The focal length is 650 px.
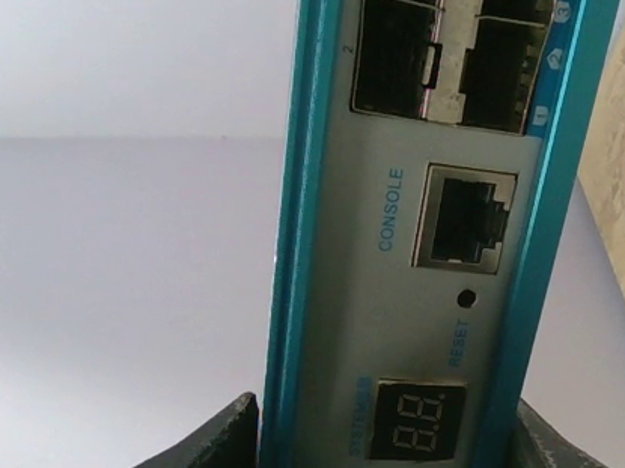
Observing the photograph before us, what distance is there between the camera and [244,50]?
26.03 inches

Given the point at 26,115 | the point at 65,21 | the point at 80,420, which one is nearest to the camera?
the point at 80,420

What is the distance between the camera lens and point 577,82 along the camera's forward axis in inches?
3.43

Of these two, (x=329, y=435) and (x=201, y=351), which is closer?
(x=329, y=435)

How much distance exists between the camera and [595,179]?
65.0 cm

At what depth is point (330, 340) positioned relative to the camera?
0.100m

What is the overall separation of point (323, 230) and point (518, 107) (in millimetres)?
33

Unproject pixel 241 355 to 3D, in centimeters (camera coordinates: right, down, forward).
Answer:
(-6.1, 10.8, 58.3)

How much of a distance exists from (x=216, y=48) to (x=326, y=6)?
0.603 m

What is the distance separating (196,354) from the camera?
1.923ft

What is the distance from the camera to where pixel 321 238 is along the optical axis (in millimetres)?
95

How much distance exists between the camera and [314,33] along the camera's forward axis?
0.280 feet

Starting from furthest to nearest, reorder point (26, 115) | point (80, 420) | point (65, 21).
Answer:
1. point (26, 115)
2. point (65, 21)
3. point (80, 420)

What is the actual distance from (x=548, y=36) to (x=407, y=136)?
0.023 meters

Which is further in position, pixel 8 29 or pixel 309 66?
pixel 8 29

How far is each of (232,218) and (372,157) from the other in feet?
1.956

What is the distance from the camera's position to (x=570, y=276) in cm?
63.6

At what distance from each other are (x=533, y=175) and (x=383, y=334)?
0.033 metres

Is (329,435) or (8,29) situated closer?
(329,435)

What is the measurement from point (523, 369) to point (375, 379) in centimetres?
2.5

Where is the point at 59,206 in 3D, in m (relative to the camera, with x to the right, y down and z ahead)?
(-0.247, -0.025, 0.696)

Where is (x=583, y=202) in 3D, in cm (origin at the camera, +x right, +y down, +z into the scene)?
(30.0, -3.7, 68.6)

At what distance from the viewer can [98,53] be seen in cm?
66.9
